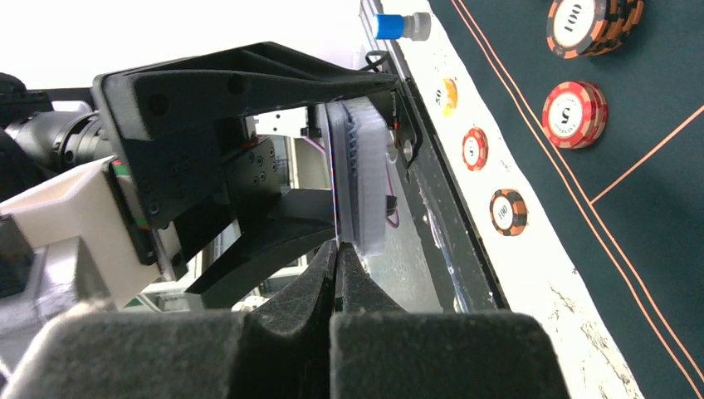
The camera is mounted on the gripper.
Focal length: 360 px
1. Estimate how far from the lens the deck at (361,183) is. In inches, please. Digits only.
5.7
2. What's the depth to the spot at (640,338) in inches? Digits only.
7.8
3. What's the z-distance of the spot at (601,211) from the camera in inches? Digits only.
8.4
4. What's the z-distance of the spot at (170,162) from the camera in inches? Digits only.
5.9
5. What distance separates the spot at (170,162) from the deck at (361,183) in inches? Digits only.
3.2
